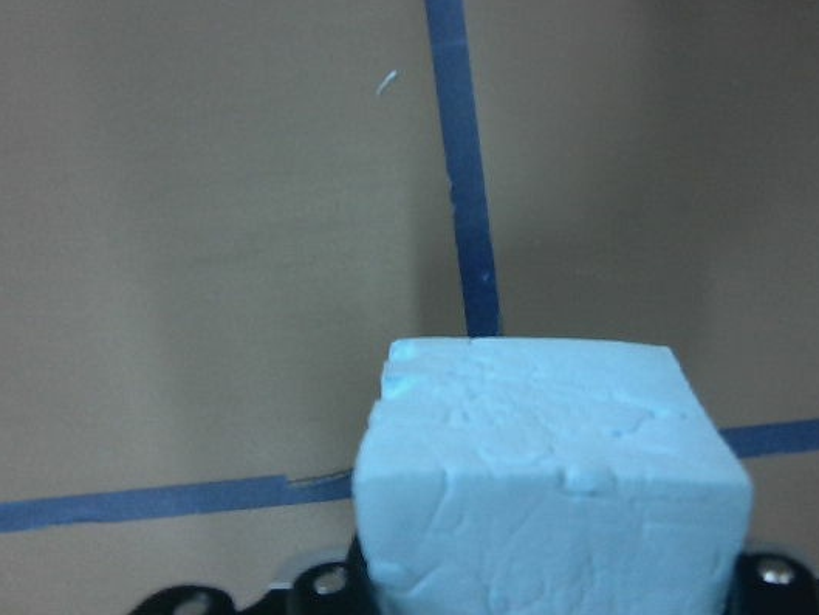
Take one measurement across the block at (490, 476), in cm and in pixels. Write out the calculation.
Physical size ≈ 6.0 cm
Edge pixels: (353, 476), (747, 476)
Apparent size = 747 − 353 = 394 px
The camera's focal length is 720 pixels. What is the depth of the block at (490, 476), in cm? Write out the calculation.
Distance from the camera = focal length × physical size ÷ apparent size = 720 × 6.0 ÷ 394 = 11.0 cm
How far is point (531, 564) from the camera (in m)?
0.11
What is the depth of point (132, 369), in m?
0.21
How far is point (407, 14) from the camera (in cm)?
19.0
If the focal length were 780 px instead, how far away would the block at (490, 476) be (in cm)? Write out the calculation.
Distance from the camera = focal length × physical size ÷ apparent size = 780 × 6.0 ÷ 394 = 11.9 cm
